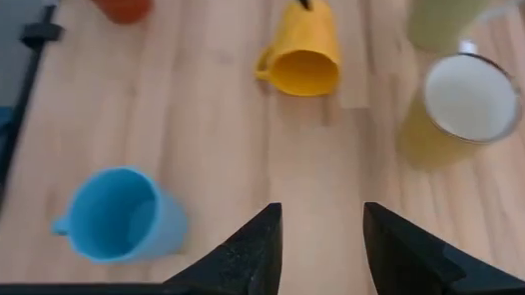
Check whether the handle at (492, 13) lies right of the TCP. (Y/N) Y
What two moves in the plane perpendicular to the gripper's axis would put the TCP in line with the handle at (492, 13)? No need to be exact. It's 25 cm right and 9 cm up in the gripper's frame.
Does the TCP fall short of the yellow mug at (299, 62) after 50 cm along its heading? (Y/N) N
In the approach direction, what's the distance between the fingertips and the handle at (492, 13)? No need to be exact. Close to 37 cm.
